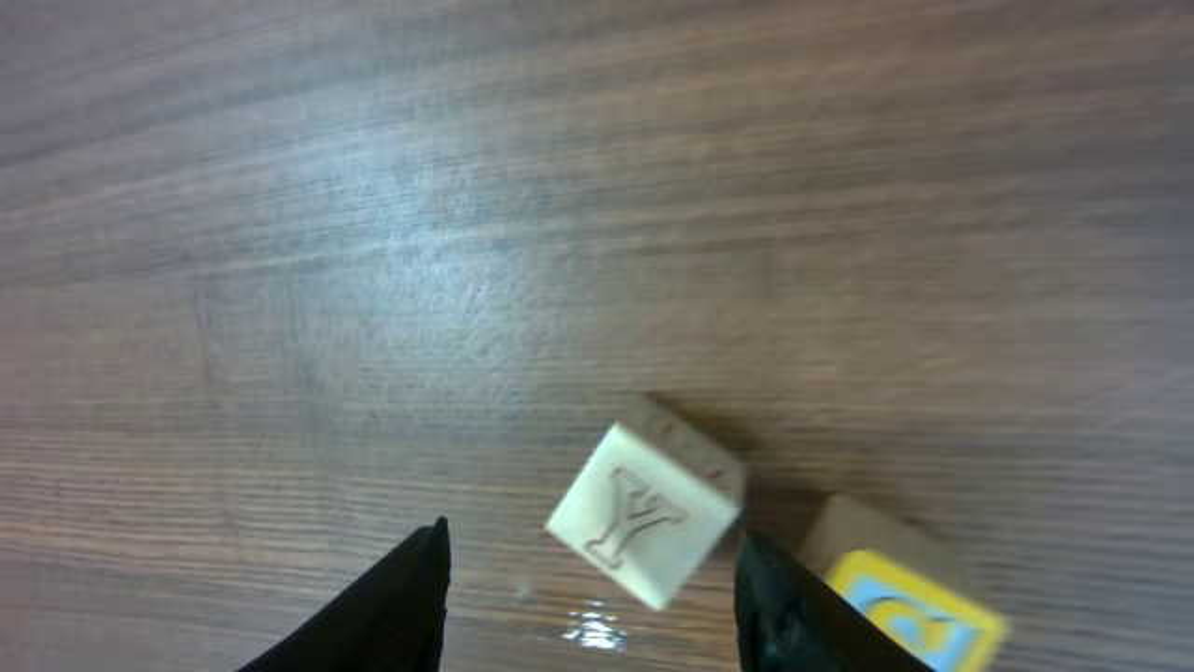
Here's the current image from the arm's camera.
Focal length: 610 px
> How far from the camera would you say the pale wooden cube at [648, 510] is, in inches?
5.0 inches
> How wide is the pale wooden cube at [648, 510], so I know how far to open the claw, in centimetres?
3.1 centimetres
